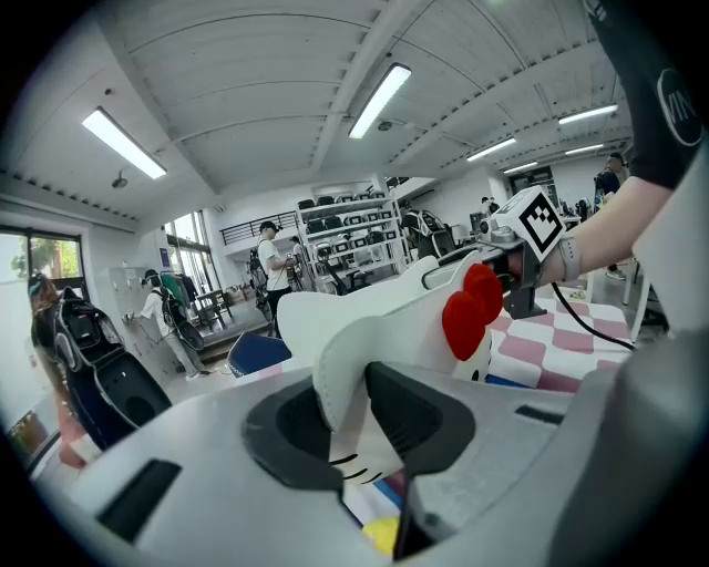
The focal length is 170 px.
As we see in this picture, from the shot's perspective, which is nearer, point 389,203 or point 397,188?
point 389,203

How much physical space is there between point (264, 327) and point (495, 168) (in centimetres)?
799.5

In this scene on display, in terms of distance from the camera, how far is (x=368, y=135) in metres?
2.243

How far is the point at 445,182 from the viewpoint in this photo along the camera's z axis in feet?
15.696

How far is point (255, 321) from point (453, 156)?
6.004m

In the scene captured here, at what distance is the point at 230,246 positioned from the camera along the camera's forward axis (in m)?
5.802

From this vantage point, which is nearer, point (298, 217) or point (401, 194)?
point (298, 217)

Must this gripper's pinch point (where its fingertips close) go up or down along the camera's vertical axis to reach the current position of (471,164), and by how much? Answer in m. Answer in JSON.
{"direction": "up", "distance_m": 3.565}

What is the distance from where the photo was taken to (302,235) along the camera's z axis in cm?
248.6

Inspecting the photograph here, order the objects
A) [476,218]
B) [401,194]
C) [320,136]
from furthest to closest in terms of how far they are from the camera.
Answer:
[401,194], [476,218], [320,136]

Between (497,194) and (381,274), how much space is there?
477.6 cm

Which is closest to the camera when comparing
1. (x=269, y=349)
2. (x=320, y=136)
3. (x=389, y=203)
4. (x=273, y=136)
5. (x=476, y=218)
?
(x=269, y=349)

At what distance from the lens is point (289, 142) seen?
194.4 centimetres

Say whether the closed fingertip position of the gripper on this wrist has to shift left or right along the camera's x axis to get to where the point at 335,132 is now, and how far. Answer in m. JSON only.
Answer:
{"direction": "left", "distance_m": 0.297}

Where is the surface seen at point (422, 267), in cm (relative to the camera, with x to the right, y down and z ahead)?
(8.8, -1.8, 20.9)

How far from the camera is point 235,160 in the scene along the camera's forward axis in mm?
1819

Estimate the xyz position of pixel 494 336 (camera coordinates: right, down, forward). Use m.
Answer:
(0.276, 0.109, 0.267)

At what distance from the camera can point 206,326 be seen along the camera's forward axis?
3.016 metres

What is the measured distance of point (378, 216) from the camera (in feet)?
10.094

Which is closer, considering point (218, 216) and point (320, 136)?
point (320, 136)

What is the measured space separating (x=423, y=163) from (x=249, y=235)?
6637 millimetres

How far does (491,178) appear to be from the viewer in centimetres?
392.4

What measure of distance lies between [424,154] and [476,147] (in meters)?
1.394

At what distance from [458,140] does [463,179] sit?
231.8 centimetres

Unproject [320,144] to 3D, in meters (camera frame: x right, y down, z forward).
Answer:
(-0.543, -2.146, 2.161)

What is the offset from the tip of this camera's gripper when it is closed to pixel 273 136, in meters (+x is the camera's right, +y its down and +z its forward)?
(-1.117, -2.007, 1.588)

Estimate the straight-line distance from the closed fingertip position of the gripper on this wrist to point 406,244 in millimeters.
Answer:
3666
